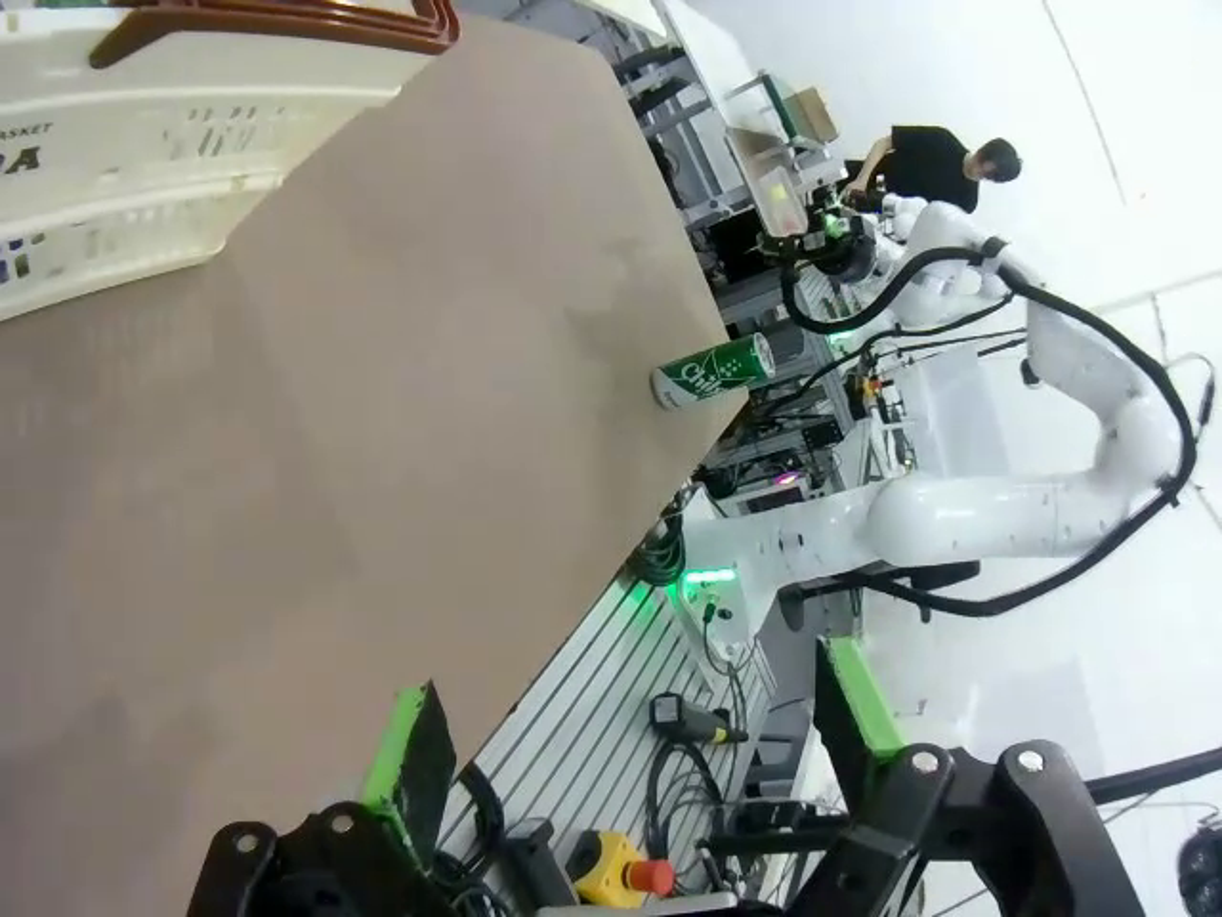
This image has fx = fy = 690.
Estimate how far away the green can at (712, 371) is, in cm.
79.2
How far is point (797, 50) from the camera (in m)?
3.095
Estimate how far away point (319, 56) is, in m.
0.196
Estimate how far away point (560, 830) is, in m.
0.657
